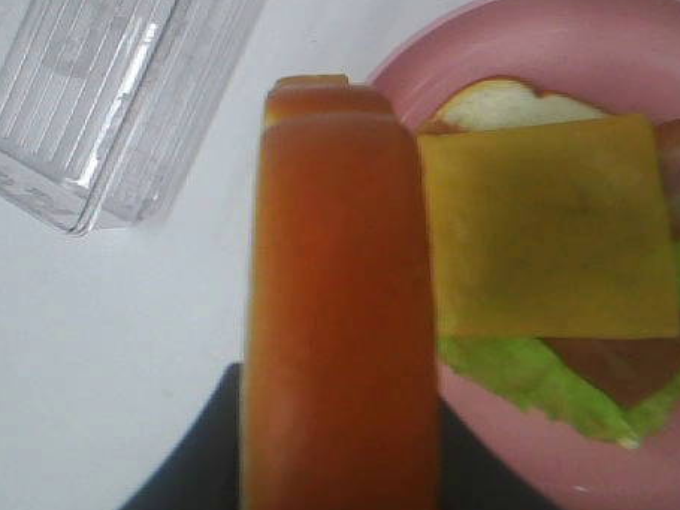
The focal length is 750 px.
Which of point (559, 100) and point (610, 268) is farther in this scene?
point (559, 100)

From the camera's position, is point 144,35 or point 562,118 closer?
point 562,118

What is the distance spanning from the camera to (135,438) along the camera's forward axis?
37.4 cm

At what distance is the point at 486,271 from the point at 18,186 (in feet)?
0.754

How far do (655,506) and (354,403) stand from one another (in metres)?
0.254

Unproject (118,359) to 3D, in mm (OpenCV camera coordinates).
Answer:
(-112, 53, 378)

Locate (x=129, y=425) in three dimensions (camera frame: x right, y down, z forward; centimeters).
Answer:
(-10.5, 8.5, 37.5)

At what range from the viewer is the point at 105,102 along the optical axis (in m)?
0.385

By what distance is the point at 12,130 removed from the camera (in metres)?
0.403

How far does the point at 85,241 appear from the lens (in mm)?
387

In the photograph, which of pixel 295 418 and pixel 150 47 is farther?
pixel 150 47

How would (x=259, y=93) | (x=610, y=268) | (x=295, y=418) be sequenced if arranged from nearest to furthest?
1. (x=295, y=418)
2. (x=610, y=268)
3. (x=259, y=93)

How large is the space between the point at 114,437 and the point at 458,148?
0.225 metres

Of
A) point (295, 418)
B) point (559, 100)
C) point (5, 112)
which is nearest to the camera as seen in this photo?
point (295, 418)

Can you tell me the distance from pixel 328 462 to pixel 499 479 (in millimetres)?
25

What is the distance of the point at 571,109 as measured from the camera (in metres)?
0.293

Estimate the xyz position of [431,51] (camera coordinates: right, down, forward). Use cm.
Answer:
(3.8, -8.5, 31.1)

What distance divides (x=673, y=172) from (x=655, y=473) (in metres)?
0.113

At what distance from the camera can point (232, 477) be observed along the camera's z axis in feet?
0.276

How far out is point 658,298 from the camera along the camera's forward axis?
0.270 meters

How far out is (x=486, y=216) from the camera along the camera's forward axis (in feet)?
0.933

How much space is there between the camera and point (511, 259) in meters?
0.282

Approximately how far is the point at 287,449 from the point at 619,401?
0.774 feet
